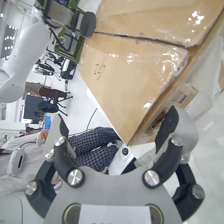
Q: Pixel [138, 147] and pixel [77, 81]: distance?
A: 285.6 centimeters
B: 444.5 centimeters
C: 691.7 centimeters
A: A
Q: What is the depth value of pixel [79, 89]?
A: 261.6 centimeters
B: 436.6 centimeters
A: A
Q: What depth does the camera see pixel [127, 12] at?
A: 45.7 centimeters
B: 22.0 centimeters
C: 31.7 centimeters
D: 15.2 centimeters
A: D
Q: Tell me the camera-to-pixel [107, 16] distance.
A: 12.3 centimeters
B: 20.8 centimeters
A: B
